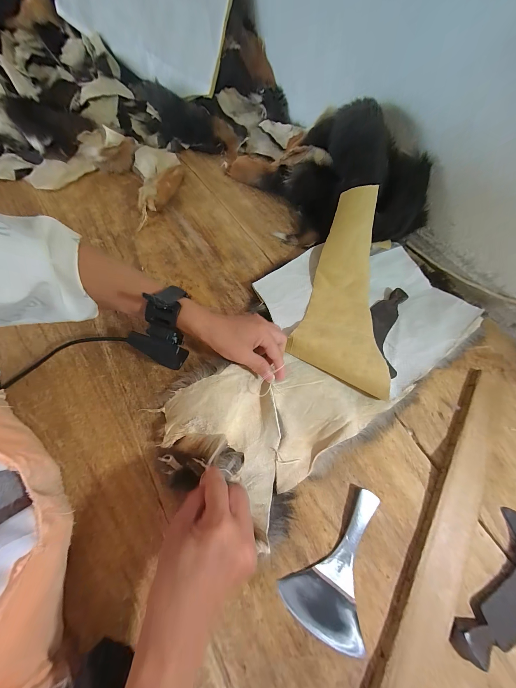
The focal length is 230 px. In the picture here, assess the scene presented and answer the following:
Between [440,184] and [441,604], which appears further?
[440,184]

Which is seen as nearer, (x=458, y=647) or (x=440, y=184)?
(x=458, y=647)

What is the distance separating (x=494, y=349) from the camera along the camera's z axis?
0.377 metres

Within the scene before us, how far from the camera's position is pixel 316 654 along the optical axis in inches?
8.61

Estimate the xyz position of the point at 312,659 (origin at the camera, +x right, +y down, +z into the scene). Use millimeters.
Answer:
(52, 299, 218)

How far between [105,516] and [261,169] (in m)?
0.642

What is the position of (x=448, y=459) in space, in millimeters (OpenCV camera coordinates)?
(245, 148, 295)

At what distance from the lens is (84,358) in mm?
322

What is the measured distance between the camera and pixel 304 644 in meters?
0.221

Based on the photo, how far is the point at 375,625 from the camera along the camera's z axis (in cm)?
23.1

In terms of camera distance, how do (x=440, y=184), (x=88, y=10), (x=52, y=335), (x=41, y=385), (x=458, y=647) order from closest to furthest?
(x=458, y=647) → (x=41, y=385) → (x=52, y=335) → (x=440, y=184) → (x=88, y=10)

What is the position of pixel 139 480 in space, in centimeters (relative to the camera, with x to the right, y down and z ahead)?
(-13.9, 16.0, 27.0)

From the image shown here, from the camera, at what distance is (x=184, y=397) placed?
0.968 ft

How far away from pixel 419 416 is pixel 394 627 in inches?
8.76

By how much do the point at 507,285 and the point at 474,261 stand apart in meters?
0.060

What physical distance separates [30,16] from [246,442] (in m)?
0.906

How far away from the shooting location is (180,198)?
482 millimetres

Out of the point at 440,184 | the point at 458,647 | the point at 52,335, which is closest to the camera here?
the point at 458,647

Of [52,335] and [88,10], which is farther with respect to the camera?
[88,10]

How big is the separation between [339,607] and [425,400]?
0.265m

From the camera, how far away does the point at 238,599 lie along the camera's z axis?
233 mm

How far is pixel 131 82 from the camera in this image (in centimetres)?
51.6

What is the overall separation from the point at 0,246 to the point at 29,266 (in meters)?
0.023
